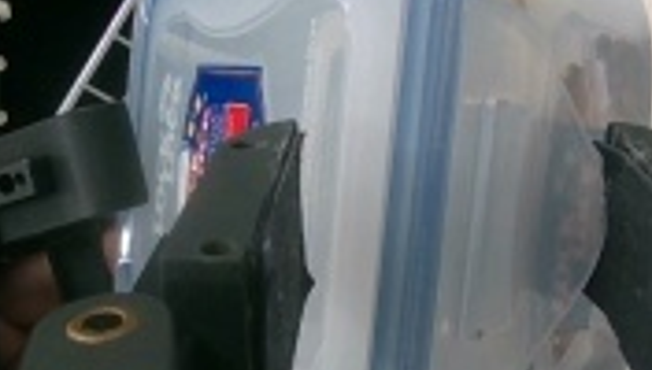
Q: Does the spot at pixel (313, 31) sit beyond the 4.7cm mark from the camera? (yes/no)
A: Yes.
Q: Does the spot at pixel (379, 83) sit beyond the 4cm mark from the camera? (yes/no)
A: Yes.
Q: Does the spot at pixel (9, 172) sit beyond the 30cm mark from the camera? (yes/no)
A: No.
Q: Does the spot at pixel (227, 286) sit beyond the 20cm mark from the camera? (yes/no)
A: No.
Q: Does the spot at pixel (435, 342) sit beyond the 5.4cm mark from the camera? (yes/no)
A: Yes.
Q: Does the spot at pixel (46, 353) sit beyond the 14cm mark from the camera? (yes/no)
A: No.
